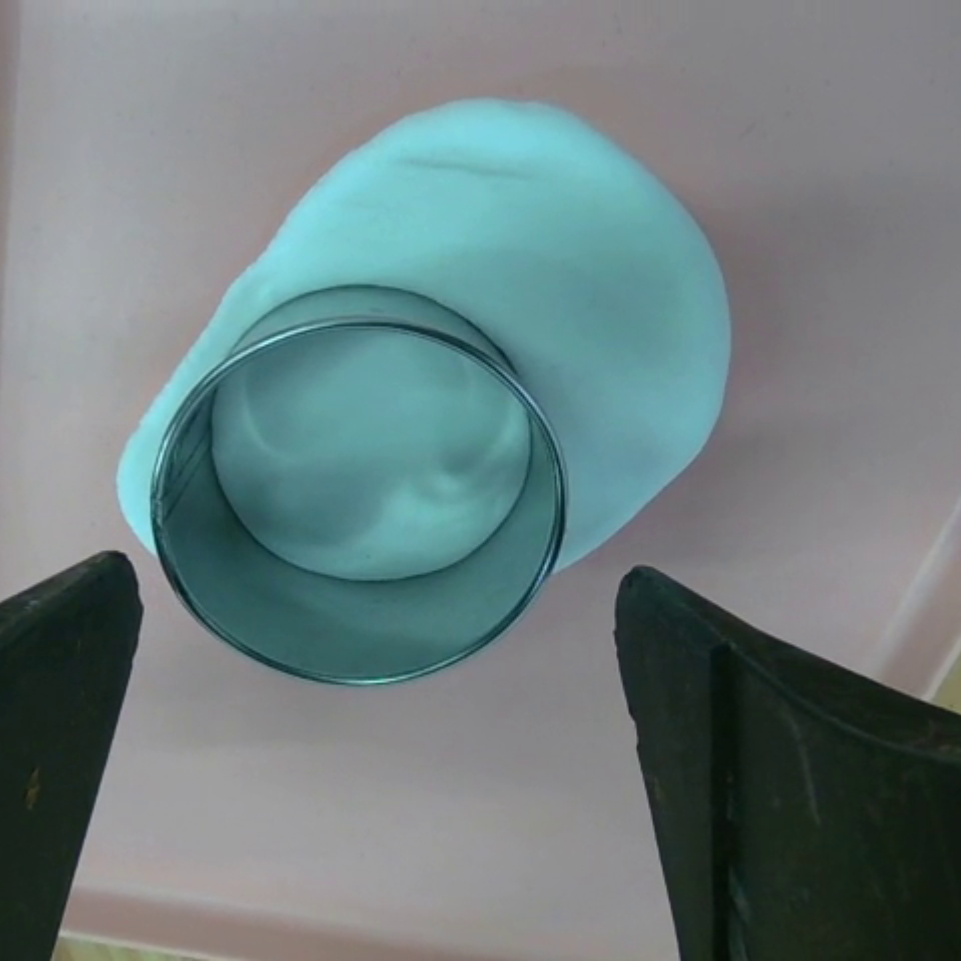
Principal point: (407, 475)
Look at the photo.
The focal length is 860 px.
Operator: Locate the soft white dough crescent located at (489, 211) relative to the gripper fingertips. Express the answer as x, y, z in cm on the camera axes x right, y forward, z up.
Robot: 2.0, 0.0, 6.4
